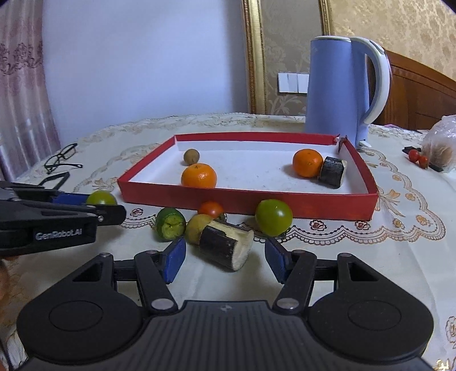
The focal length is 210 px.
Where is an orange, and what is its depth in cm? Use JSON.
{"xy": [198, 175], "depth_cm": 22.9}
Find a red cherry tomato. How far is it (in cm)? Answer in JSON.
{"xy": [213, 209], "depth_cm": 19.5}
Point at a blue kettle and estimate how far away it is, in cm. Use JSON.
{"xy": [338, 93], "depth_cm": 30.9}
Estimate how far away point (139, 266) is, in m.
0.08
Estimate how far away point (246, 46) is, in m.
0.67
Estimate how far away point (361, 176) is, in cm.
22.1
